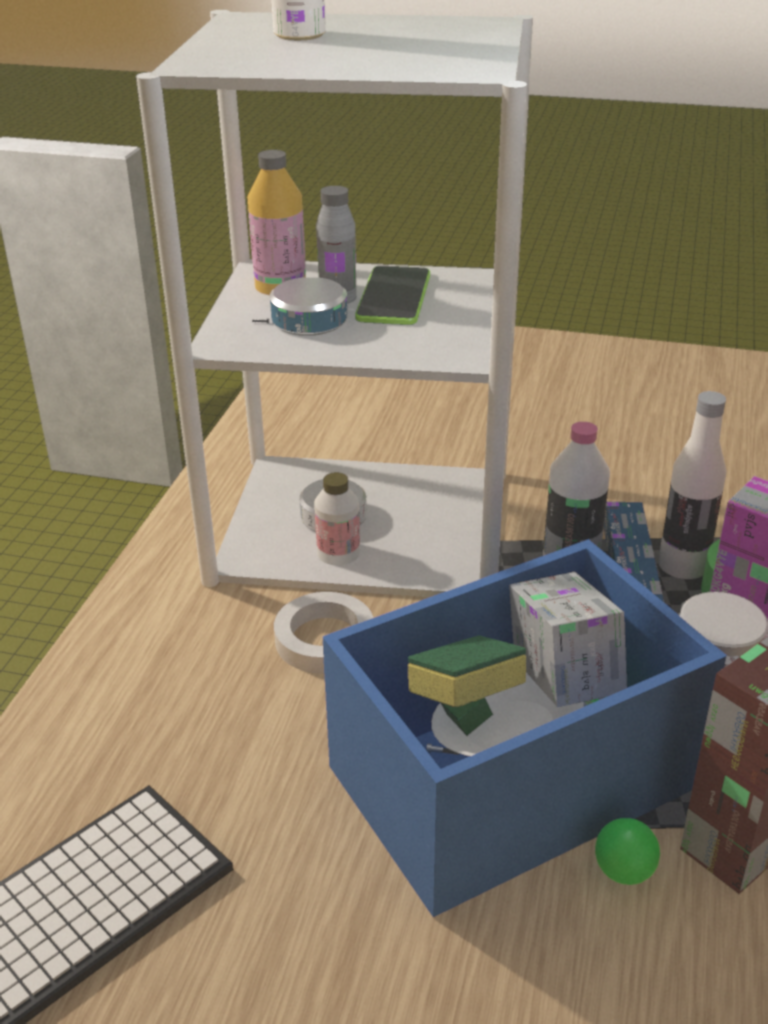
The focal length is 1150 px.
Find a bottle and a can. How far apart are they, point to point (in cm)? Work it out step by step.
Bottle: pixel (577, 492), depth ≈ 132.2 cm
Can: pixel (308, 306), depth ≈ 124.1 cm
Difference in the image plane ≈ 36.2 cm
Depth difference = 132.2 - 124.1 = 8.1 cm
Straight-line distance = √(difference in the image plane² + depth difference²) = √(36.2² + 8.1²) = 37.1 cm
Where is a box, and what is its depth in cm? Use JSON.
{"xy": [569, 638], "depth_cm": 102.4}
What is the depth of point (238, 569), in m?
1.391
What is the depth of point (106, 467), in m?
2.676
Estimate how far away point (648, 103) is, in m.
5.190
